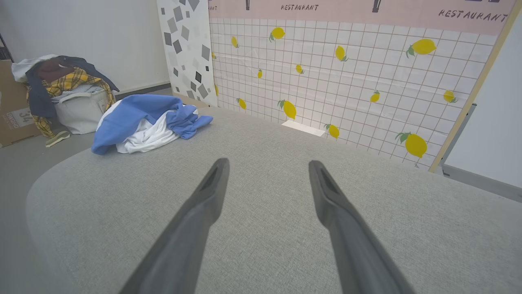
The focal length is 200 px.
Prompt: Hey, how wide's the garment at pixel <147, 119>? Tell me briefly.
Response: The garment at pixel <147, 119>: about 11.3 cm.

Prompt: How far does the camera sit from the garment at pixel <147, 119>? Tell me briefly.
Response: Somewhere near 42.1 cm.

